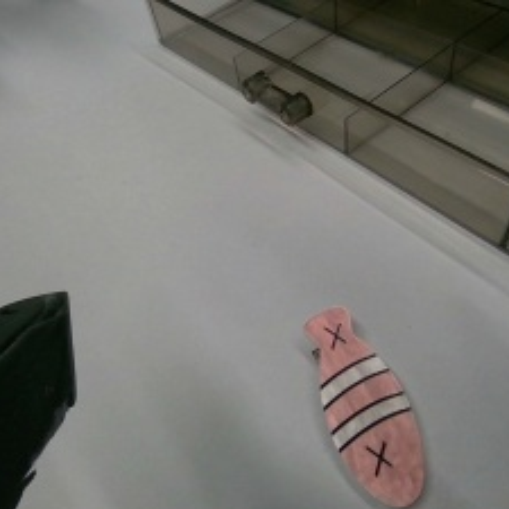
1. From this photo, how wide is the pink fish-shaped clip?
0.023 m
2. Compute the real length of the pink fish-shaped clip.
0.057 m
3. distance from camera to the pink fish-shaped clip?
0.136 m
